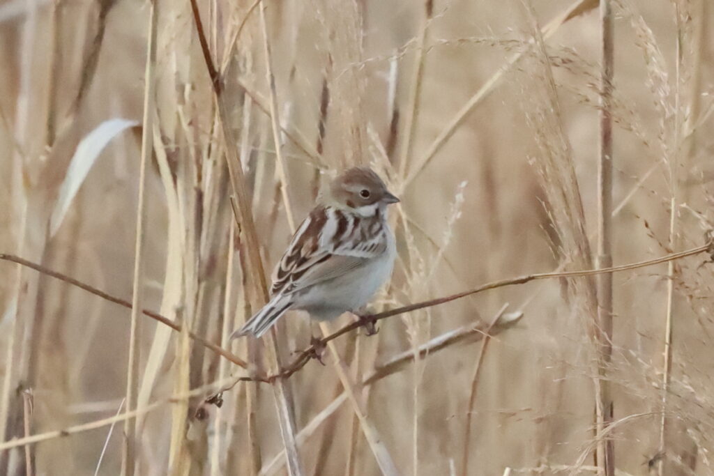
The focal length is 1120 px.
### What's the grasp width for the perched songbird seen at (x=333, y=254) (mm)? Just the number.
61

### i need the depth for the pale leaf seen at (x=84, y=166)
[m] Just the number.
0.665

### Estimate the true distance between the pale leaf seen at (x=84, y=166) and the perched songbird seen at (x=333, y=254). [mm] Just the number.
159

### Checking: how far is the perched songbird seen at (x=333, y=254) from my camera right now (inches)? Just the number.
27.3

